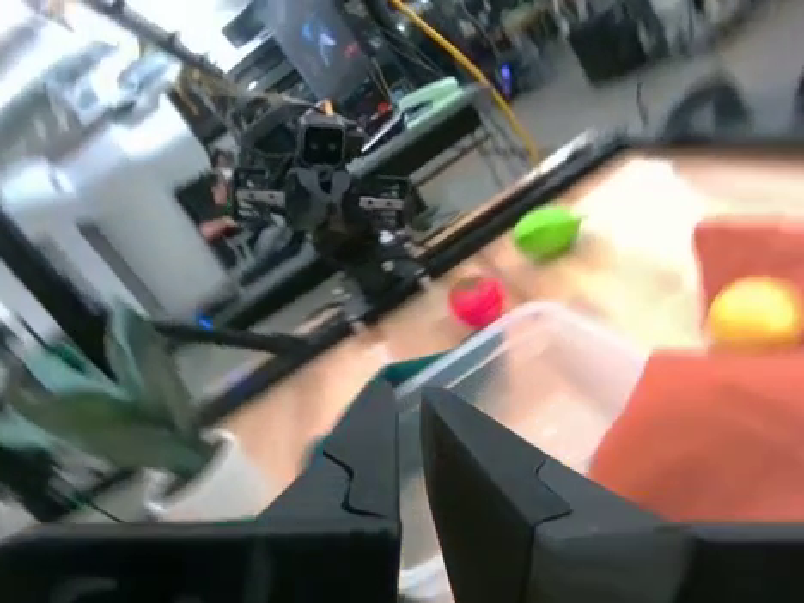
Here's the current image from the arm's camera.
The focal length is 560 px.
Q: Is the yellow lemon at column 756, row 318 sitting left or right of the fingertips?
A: Right.
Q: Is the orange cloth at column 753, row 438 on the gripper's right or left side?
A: Right.
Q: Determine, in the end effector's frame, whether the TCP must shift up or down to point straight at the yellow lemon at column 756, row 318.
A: Down.
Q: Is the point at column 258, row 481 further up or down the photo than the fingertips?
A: Down.
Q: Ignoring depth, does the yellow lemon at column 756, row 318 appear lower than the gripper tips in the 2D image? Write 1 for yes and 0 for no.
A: 0.
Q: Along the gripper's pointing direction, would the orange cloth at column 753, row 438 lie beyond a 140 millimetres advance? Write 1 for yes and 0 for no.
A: 0
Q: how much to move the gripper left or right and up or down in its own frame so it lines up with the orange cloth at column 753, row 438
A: Right: 14.2 centimetres and down: 6.1 centimetres.
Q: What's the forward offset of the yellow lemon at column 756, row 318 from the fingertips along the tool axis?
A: 17.8 centimetres.
